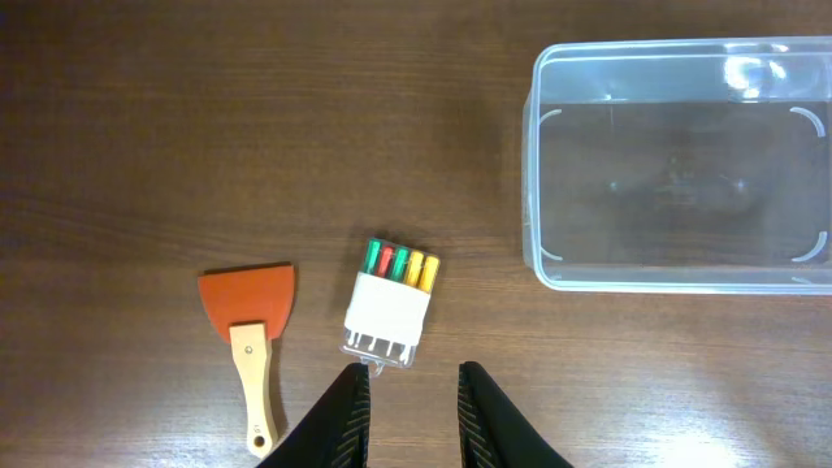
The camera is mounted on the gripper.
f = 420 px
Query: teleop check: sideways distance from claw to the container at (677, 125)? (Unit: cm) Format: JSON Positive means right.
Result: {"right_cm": 25.3}
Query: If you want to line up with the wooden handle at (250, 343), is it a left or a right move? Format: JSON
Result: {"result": "left"}
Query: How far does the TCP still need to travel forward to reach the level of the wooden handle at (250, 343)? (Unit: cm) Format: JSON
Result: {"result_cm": 24.7}
